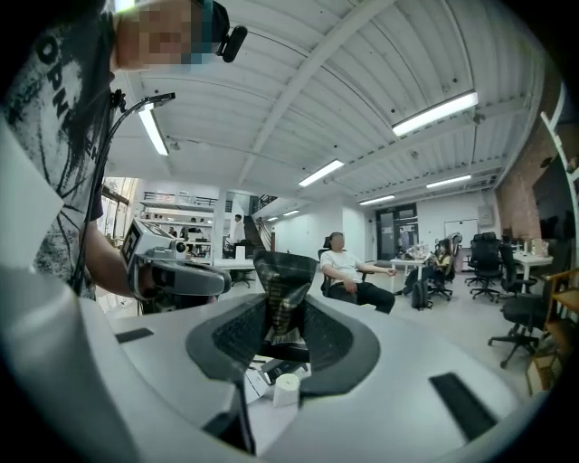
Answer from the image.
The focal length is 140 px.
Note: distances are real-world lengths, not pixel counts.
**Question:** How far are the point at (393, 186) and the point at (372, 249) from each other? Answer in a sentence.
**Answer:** My estimate is 262 cm.

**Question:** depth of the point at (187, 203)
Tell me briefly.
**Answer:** Somewhere near 264 cm.

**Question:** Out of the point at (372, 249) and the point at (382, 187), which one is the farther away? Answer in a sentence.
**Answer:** The point at (372, 249) sits farther back.

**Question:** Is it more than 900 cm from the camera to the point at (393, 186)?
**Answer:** no

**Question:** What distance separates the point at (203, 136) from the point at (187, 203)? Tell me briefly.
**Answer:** Roughly 149 cm.

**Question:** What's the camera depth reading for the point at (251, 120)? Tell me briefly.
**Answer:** Close to 177 cm.

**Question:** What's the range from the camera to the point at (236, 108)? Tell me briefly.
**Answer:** Estimated at 152 cm.

